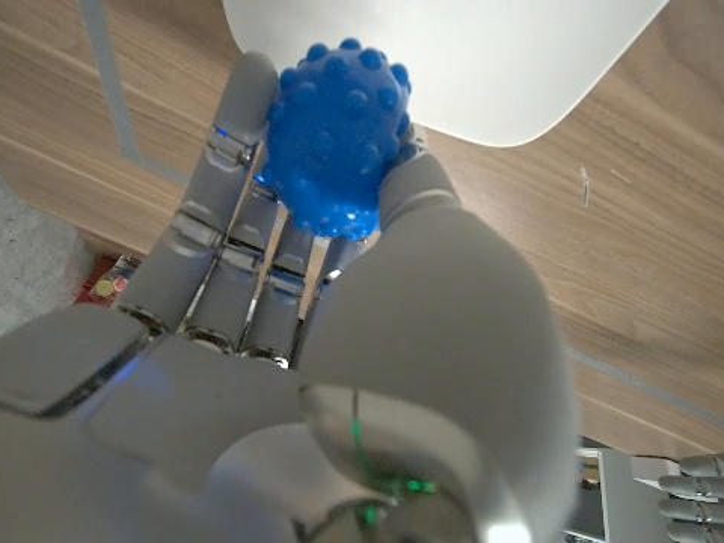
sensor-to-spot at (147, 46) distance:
23.5 cm
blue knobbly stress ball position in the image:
(335, 139)
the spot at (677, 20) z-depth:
18.1 cm
